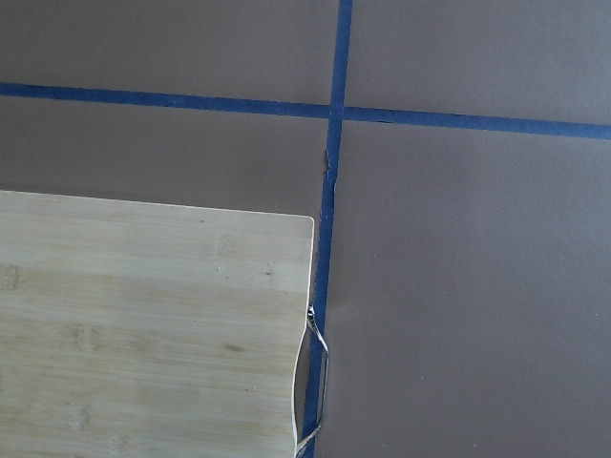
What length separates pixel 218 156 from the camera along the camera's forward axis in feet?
1.081

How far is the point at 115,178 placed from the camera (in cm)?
33.1

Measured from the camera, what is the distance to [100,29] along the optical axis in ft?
1.099

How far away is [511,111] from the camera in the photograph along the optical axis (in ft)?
1.064

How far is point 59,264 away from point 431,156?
282 millimetres

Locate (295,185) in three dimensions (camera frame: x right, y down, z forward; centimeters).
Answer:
(-0.8, -3.1, 32.7)

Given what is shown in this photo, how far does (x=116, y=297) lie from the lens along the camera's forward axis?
317 mm

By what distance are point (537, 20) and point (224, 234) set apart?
0.278 metres

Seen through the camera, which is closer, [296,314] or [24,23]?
[296,314]

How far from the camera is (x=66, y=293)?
318 millimetres

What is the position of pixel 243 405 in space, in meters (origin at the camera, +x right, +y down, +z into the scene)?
(-0.045, 0.126, 0.313)

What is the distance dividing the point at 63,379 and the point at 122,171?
15.6 centimetres

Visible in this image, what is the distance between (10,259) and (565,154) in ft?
1.353

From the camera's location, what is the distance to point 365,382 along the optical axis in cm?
32.3

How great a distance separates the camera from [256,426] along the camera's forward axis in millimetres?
313

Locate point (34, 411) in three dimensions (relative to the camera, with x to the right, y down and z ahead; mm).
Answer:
(-196, 133, 316)

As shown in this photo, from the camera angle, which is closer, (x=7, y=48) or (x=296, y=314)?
(x=296, y=314)

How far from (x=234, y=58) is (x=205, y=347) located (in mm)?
214

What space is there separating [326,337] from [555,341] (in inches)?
6.52

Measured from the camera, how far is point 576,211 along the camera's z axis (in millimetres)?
322
